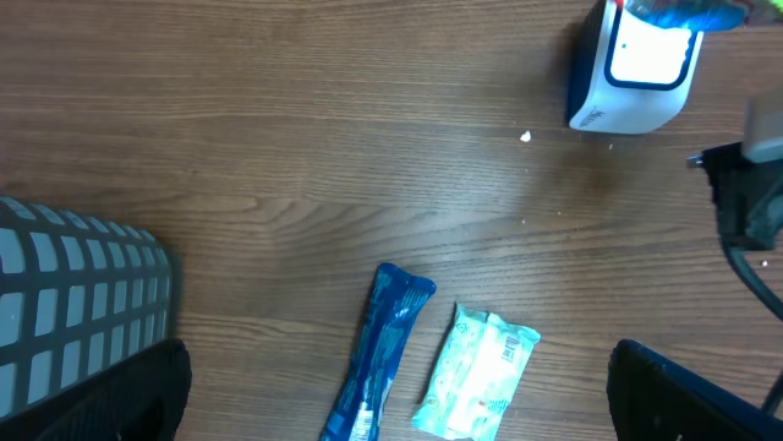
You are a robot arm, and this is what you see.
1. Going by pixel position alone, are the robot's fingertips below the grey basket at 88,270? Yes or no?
Yes
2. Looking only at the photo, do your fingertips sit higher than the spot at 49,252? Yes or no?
No
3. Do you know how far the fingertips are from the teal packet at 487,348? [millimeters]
Approximately 303 millimetres
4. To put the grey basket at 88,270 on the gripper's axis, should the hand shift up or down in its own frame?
Down
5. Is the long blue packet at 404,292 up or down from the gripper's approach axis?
Down
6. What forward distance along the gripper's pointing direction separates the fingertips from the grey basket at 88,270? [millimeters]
Approximately 142 millimetres
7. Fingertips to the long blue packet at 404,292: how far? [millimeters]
Approximately 283 millimetres
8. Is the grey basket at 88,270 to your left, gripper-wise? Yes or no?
Yes
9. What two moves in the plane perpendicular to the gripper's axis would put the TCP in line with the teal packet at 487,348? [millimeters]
88 millimetres to the right, then 199 millimetres down
